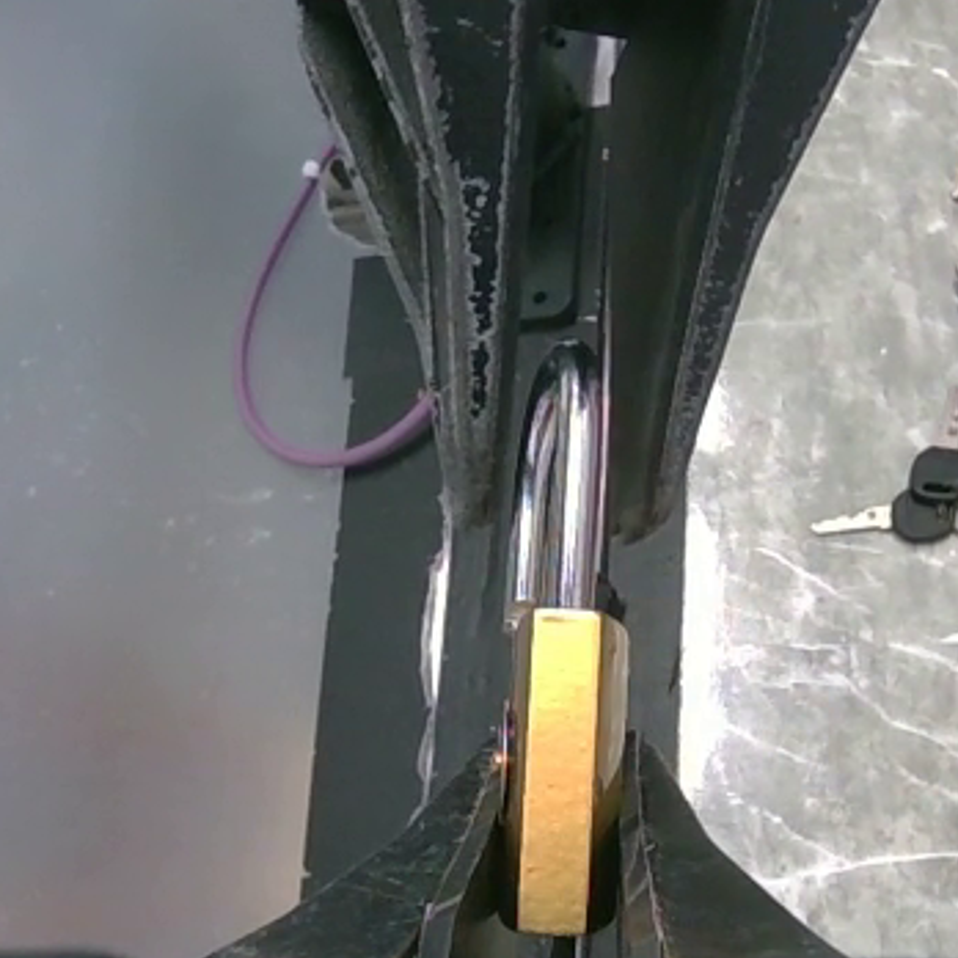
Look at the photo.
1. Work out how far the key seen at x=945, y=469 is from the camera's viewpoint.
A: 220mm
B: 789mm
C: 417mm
C
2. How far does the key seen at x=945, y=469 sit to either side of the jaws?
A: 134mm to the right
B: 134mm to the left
A
